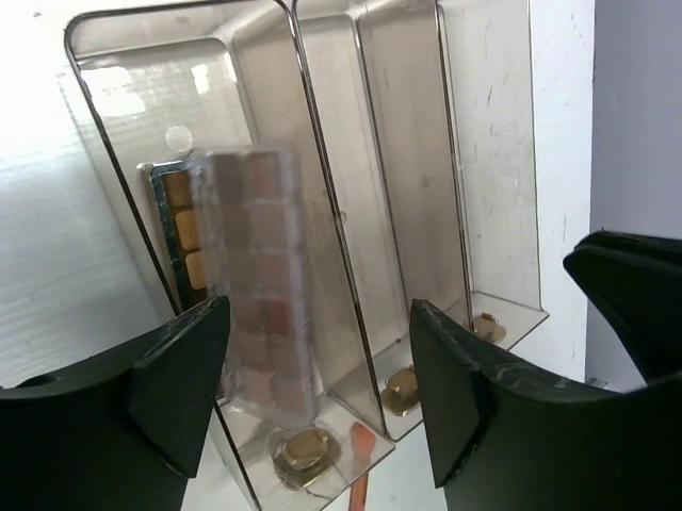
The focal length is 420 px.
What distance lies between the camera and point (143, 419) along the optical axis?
0.274 ft

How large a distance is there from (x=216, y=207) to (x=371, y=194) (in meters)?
0.113

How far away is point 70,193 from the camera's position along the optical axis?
0.176 m

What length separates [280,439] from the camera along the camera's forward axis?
0.803 ft

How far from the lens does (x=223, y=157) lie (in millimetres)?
184

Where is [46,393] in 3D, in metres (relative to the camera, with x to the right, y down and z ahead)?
(-0.043, 0.020, 0.062)

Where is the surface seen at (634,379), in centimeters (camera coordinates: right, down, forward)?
(40.1, 16.0, 55.0)

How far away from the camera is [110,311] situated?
7.67 inches

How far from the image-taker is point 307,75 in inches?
6.35

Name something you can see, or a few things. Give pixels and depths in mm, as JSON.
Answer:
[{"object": "brown-gold palette", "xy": [176, 228], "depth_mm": 198}, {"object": "pink-brown palette", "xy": [261, 289], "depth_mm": 194}]

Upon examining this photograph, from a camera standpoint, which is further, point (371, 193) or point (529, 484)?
point (371, 193)

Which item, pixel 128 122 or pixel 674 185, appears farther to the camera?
pixel 674 185

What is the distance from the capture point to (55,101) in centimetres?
16.7

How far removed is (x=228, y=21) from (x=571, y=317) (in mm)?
473

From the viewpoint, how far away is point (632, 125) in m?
0.434

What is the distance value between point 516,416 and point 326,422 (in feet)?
0.694

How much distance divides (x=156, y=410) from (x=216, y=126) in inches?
6.04

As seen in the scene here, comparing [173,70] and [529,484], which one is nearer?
[529,484]
